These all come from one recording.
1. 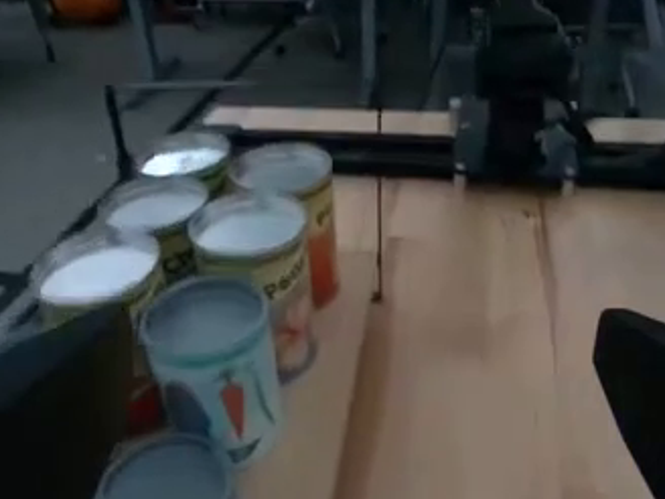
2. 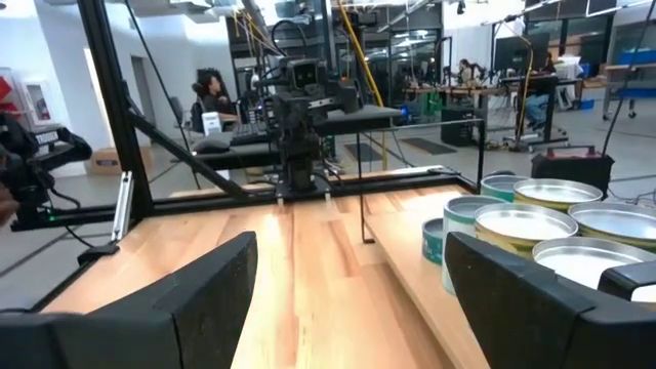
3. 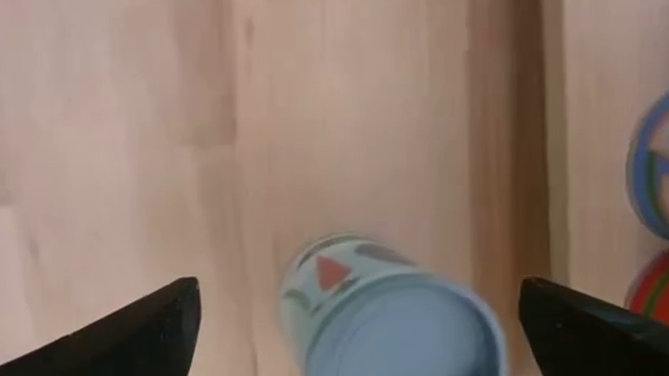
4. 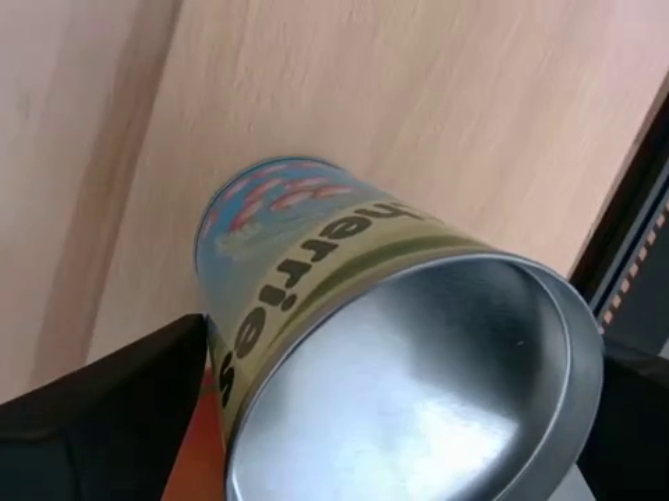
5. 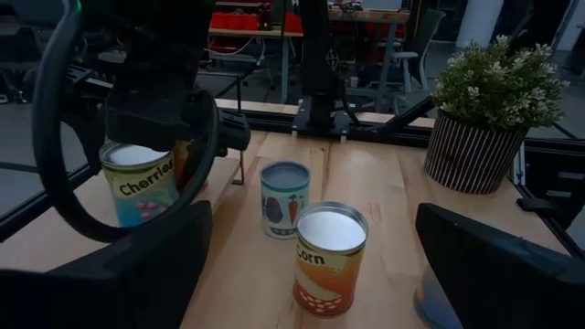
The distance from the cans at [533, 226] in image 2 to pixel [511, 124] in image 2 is five hundred seventeen centimetres.
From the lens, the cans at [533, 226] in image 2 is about twenty-three centimetres away.
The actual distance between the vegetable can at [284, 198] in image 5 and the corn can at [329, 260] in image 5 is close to twelve centimetres.
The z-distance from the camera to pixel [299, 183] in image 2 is seventy-six centimetres.
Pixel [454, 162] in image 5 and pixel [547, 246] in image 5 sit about seventeen centimetres from each other.
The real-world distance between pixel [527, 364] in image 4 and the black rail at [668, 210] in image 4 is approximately twenty-five centimetres.
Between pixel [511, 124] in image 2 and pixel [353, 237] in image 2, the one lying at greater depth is pixel [511, 124] in image 2.
